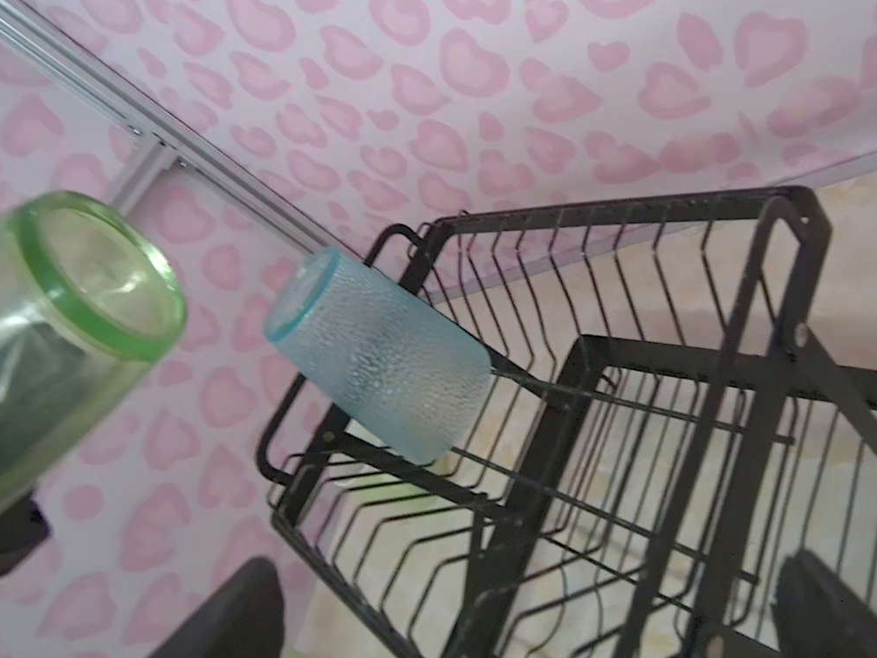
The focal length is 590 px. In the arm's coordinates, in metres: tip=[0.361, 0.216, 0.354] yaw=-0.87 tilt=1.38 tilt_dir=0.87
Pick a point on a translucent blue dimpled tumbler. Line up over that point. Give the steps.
Translucent blue dimpled tumbler: at (366, 341)
Spot straight below the gripper: below the picture
Offset right in the picture ≈ -0.151 m
Offset up in the picture ≈ 0.170 m
Picture right, in the arm's axes = (cos(yaw), sin(yaw)) = (cos(-0.87), sin(-0.87)) = (0.645, -0.764)
Picture up, in the arm's axes = (-sin(yaw), cos(yaw)) = (0.764, 0.645)
Move = offset right · picture right + offset up · picture up = -0.151 · (0.645, -0.764) + 0.170 · (0.764, 0.645) = (0.032, 0.225) m
Target = tip + move = (0.361, 0.216) + (0.032, 0.225) = (0.393, 0.441) m
Length of the move = √(0.032² + 0.225²) = 0.227 m
Lined up before moving (within 0.02 m)? 0.227 ≥ 0.02, so no
